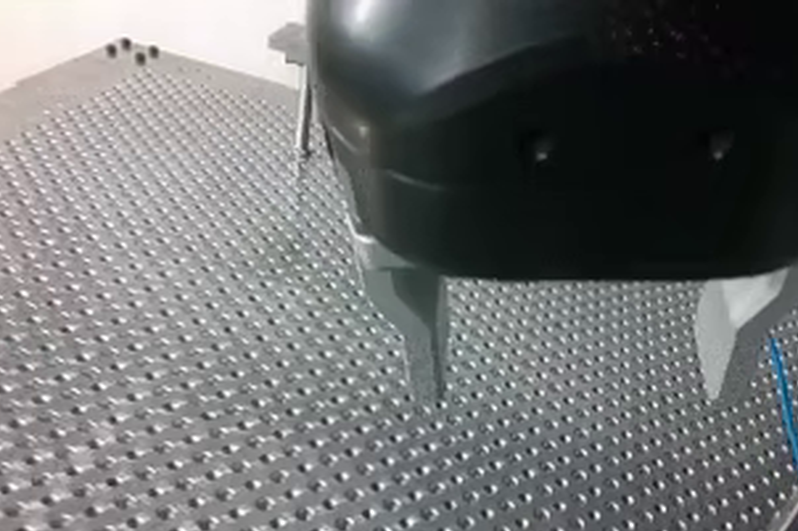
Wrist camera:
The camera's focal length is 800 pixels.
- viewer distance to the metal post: 701 millimetres
